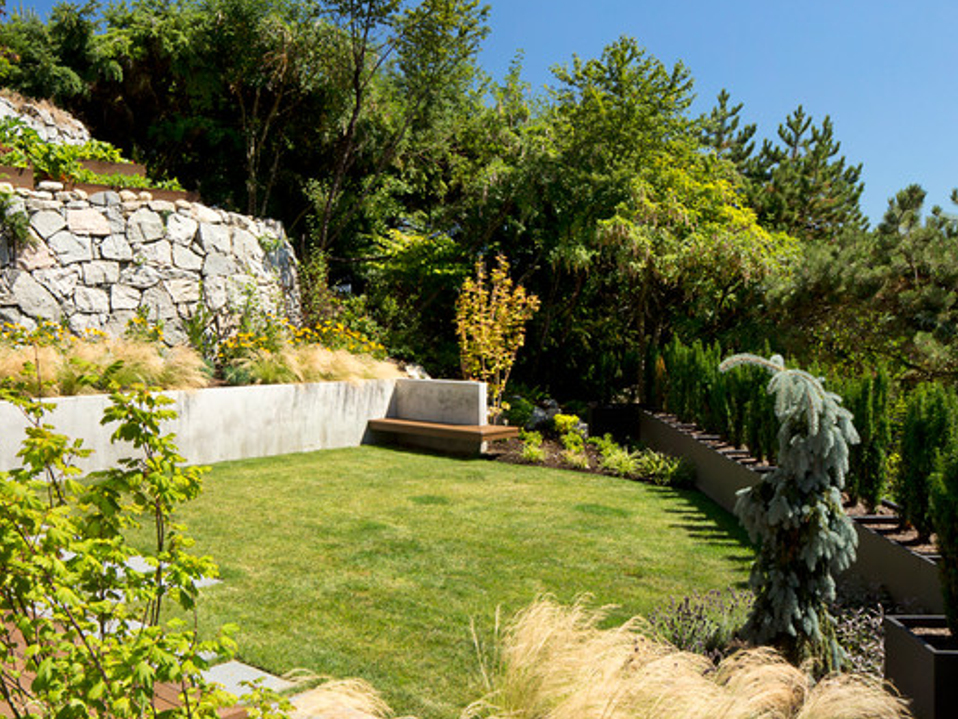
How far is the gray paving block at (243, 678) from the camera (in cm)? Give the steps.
Endpoints: (212, 665), (286, 692)
Real size ≈ 31.5 cm
Size in pixels = √((286 - 212)² + (692 - 665)²) = 79 px
Focal length ≈ 900 px
Depth = focal length × real size / size in pixels = 900 × 31.5 / 79 = 358.9 cm
